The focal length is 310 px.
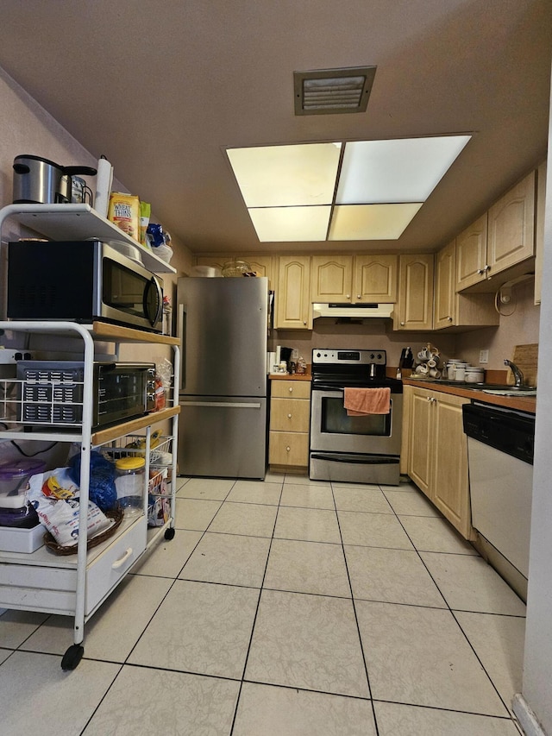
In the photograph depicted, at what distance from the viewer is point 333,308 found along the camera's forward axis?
2.94m

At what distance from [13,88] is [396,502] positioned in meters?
2.94

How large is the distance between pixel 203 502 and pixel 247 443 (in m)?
0.59

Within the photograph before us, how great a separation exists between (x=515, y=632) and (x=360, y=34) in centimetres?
214

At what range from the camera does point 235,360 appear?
8.27 feet

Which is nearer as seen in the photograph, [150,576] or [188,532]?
[150,576]

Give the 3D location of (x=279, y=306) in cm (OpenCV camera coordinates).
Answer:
(4, -59, 299)

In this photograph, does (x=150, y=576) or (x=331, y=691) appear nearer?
(x=331, y=691)

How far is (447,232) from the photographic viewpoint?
2426 mm

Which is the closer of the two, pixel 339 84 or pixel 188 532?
pixel 339 84

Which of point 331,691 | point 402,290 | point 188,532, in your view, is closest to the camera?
point 331,691

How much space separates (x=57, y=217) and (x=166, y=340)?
59 centimetres

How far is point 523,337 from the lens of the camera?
2055 millimetres

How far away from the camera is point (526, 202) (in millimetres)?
1640

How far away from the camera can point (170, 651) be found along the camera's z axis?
0.99 meters

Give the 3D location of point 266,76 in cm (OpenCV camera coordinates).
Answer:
(-3, -111, 117)

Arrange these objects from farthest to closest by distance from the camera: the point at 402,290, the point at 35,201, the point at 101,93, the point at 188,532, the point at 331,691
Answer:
the point at 402,290, the point at 188,532, the point at 101,93, the point at 35,201, the point at 331,691

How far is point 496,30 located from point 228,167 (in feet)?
3.97

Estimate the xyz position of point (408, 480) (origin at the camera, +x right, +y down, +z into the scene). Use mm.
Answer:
(1119, 948, 2607)

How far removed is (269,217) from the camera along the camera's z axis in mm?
2270

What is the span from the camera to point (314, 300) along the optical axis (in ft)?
9.69

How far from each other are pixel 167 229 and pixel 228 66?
1.56m

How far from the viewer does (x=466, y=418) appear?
1.56m
